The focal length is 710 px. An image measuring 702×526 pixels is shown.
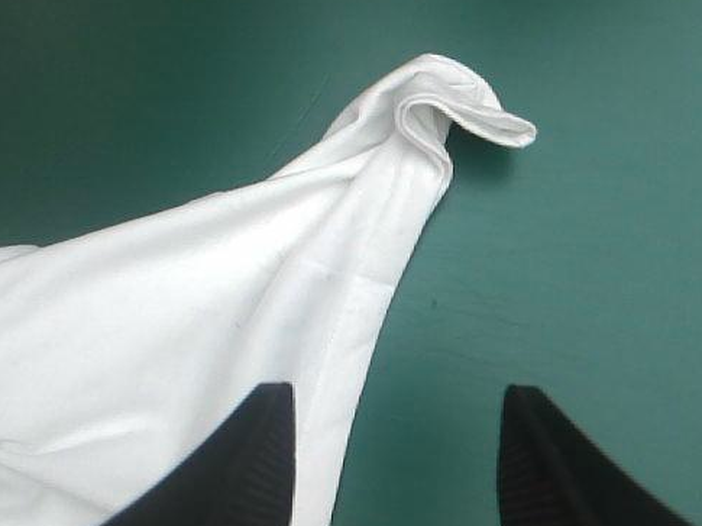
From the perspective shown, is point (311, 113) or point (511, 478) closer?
point (511, 478)

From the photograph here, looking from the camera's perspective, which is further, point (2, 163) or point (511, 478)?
point (2, 163)

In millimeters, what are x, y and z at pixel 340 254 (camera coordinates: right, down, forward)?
(-5, -4, 328)

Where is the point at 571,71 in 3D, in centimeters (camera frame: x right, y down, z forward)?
(10.7, -9.3, 34.3)

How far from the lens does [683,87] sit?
338 millimetres

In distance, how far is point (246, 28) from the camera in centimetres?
35.5

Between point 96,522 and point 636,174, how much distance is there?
0.948ft

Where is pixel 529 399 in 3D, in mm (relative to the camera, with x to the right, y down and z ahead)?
(28, 21, 111)

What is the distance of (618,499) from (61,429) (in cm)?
29.5

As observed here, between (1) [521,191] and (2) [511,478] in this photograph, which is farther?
(1) [521,191]

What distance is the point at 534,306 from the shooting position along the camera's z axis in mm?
325

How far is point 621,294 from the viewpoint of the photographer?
324mm

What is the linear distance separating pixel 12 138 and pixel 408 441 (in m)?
0.235

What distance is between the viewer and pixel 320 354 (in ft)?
1.039

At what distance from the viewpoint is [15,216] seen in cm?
34.6

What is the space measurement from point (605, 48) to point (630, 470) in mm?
198

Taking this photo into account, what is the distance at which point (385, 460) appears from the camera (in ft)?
1.044

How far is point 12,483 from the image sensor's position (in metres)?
0.325

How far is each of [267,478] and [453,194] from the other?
25.1cm

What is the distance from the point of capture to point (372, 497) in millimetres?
316

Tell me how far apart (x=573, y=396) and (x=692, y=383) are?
0.053 m
